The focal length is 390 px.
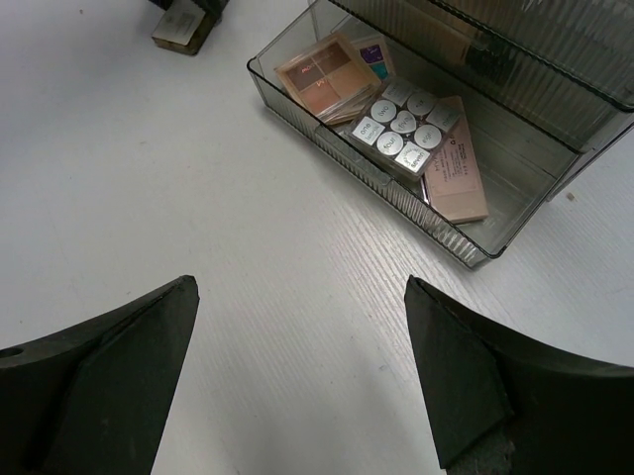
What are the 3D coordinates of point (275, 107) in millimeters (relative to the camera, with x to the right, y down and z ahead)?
(-37, -122, 346)

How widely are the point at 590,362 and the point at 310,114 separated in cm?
26.0

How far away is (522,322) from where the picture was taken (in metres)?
0.281

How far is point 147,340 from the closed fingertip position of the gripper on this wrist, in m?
0.061

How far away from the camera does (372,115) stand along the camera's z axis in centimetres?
30.9

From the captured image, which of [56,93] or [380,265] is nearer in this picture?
[380,265]

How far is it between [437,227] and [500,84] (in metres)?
0.102

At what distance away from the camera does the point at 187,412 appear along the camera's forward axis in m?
0.297

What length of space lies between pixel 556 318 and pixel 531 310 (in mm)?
17

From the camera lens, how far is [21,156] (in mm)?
388

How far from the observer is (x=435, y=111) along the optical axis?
0.997 ft

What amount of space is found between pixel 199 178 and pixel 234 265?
0.090 m

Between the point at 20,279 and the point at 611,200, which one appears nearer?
the point at 611,200

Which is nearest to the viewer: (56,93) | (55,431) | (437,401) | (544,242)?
(55,431)

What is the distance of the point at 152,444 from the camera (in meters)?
0.109

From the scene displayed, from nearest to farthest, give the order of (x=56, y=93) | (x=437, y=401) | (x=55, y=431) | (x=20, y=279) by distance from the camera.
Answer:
1. (x=55, y=431)
2. (x=437, y=401)
3. (x=20, y=279)
4. (x=56, y=93)

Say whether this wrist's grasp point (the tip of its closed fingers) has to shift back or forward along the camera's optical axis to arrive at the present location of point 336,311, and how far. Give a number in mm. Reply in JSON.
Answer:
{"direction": "forward", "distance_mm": 153}

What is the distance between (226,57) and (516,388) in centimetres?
40.1

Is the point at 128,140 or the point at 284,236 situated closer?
the point at 284,236

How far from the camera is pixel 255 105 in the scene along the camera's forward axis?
1.195ft

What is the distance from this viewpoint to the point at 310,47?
33.9 centimetres

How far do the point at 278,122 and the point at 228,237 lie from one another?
0.381 feet

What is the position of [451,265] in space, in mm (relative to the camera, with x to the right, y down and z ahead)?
(103, 17, 299)

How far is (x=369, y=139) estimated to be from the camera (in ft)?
1.000

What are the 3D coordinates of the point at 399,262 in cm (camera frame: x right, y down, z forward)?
(6.5, 1.5, 30.5)

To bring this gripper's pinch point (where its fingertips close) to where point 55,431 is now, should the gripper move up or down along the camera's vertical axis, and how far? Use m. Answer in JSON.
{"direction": "down", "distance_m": 0.017}

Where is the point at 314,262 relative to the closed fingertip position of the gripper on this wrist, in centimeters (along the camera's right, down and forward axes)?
(0.4, -0.1, 16.6)
